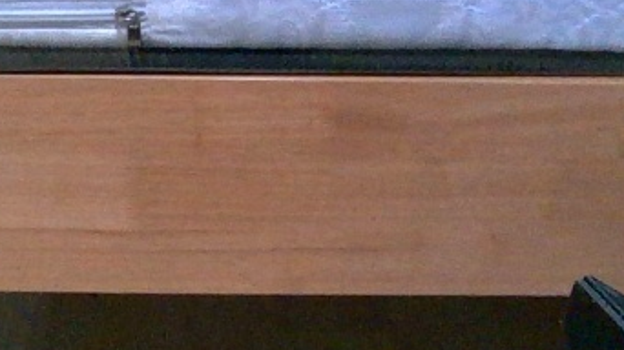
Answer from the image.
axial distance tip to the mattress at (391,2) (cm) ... 28.0
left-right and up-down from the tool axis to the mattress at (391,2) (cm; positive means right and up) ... (8.6, -5.1)
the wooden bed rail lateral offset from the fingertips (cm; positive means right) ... -0.7
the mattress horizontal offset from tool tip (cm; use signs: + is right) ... 8.6
